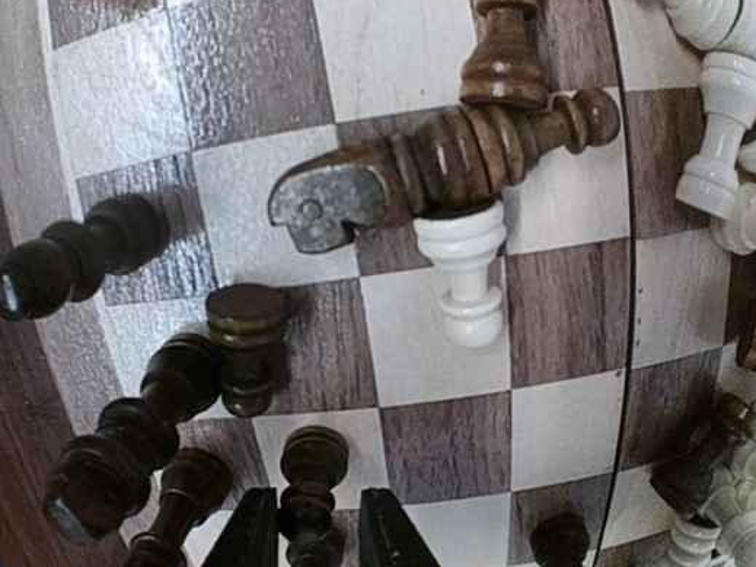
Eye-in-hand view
To get the tool pointing straight at the white pawn at [463, 244], which way do I go and by how much in cm? 2.4 centimeters right and 5.6 centimeters up to line up with the white pawn at [463, 244].
Distance of the dark pawn at [58, 267] from the gripper fingertips in cm? Close to 6.9 centimeters.
How far ahead of the fingertips, along the approach axis, is the white pawn at [463, 244] in cm? I'd say 1.1 centimeters.
